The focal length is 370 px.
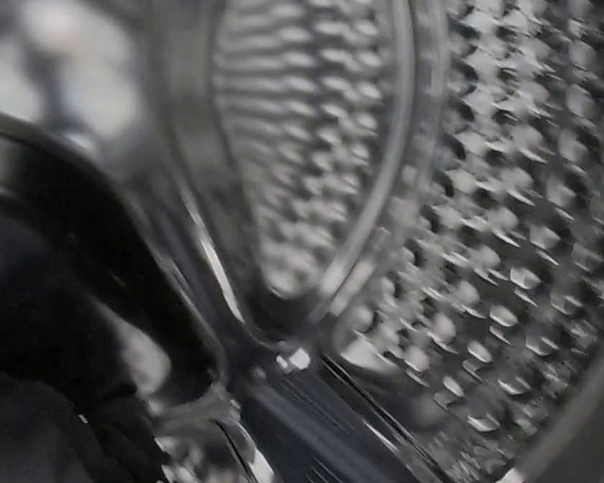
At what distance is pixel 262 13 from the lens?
0.189 m

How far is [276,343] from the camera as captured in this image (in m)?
0.265

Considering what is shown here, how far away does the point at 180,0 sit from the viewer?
15.6cm

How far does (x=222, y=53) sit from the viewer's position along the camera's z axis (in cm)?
18.0

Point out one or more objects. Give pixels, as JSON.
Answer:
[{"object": "drum", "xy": [554, 150]}]

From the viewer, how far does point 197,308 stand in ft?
0.711

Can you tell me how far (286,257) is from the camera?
10.03 inches

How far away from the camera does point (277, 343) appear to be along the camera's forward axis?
0.870 feet

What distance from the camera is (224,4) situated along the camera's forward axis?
0.172m
